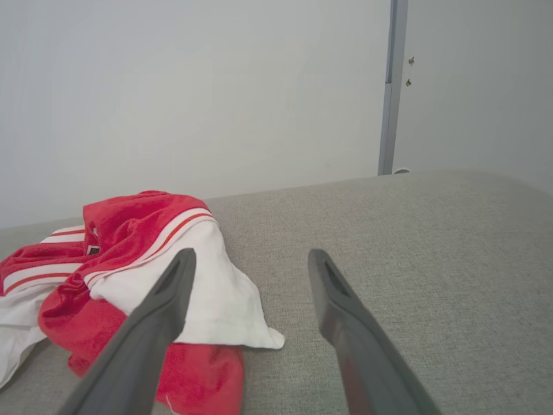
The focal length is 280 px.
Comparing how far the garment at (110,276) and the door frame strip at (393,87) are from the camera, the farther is the door frame strip.
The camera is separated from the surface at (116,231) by 22 cm.
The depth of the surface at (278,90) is 48 cm.
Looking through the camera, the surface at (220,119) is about 49 cm away.
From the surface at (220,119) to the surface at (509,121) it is 58 cm.
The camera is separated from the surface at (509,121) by 60 cm.
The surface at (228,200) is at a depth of 38 cm.
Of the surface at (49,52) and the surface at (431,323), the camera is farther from the surface at (49,52).
